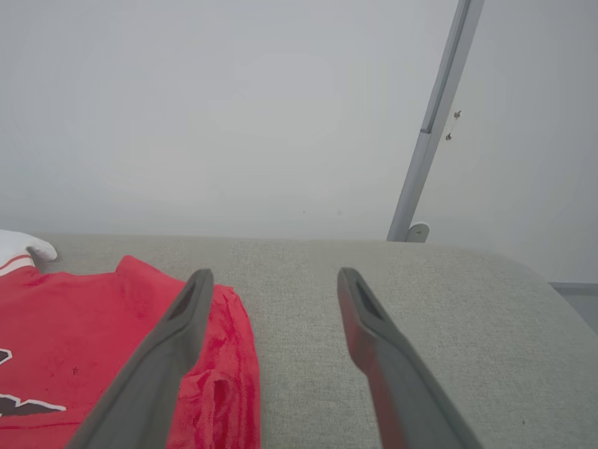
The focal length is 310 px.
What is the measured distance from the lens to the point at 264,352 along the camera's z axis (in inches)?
10.45

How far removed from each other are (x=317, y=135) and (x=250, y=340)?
35.6cm

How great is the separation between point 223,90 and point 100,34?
0.593ft

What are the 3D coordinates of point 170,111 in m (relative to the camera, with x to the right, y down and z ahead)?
(-0.198, -0.175, 0.456)

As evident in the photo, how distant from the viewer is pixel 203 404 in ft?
0.685

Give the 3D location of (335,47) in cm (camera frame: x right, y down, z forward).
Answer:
(5.2, -25.3, 44.0)

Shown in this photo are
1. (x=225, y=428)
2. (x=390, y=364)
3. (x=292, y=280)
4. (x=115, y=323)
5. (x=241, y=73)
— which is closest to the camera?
(x=390, y=364)

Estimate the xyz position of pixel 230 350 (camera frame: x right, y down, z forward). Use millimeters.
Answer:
(-56, 104, 248)

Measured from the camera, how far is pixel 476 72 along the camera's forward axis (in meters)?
0.539

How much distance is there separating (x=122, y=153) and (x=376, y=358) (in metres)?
0.531

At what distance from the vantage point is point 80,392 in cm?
21.3

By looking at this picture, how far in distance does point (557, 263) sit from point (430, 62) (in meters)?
0.647

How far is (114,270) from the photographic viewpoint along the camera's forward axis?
32.8cm

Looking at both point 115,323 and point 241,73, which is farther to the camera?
point 241,73

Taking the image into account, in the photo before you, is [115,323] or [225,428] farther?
[115,323]

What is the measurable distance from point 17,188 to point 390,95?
0.653 m

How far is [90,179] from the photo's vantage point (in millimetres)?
495

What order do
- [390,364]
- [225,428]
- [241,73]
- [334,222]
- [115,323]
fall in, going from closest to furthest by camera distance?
1. [390,364]
2. [225,428]
3. [115,323]
4. [241,73]
5. [334,222]

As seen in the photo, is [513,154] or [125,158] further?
[513,154]

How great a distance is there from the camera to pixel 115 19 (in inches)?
14.90

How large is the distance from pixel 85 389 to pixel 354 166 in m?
0.477

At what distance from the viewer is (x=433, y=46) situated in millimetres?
458

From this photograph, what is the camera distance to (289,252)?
1.281 ft
